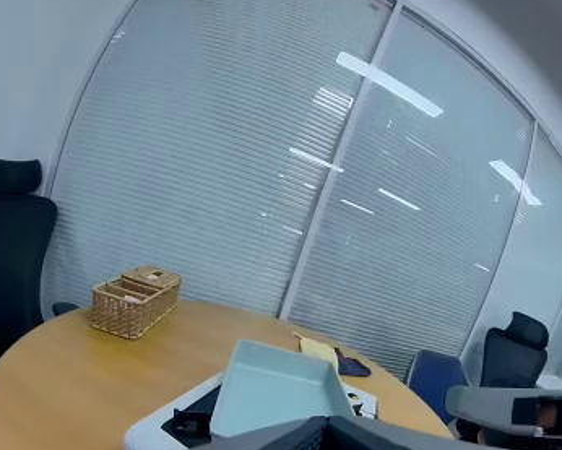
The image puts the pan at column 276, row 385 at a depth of 292 mm.
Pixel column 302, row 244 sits 938 mm from the camera.
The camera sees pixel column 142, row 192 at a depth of 874 mm.
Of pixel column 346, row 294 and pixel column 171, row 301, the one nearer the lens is pixel column 171, row 301.
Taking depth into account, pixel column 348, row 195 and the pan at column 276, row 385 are 799 mm apart.
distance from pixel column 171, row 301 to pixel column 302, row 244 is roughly 502 mm
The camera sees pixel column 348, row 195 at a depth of 963 mm.
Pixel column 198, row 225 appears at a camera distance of 894 mm.
